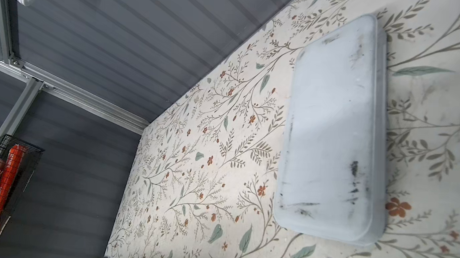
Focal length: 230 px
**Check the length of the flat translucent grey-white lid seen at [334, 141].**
Approx. 197 mm.

